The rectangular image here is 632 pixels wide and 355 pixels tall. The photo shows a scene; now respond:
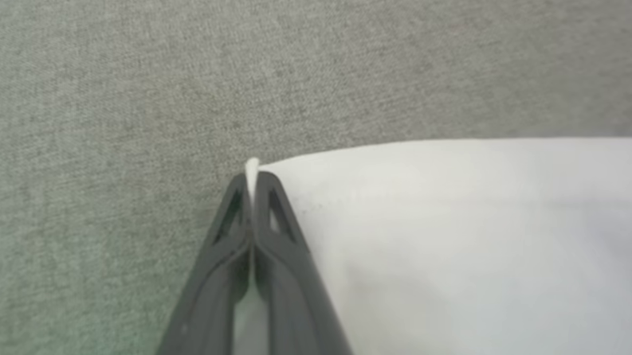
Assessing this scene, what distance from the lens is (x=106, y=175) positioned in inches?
3.43

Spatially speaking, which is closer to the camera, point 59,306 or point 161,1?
point 59,306

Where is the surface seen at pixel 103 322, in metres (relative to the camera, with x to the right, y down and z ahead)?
(-0.045, 0.031, 0.075)

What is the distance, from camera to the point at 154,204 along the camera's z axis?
87mm

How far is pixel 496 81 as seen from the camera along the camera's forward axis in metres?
0.107

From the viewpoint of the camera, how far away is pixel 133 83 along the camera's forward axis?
9.7 centimetres

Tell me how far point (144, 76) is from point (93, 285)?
5.6cm

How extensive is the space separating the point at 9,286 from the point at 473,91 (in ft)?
0.399

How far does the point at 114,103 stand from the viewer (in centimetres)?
9.4

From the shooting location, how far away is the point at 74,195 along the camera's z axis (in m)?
0.084

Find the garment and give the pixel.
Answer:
(494, 253)

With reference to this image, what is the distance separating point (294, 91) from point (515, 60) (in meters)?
0.059

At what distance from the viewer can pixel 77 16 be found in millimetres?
104

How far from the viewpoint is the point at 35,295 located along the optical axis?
7.5cm

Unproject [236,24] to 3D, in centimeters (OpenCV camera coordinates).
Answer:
(-2.2, -4.4, 10.7)

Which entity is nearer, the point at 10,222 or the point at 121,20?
the point at 10,222
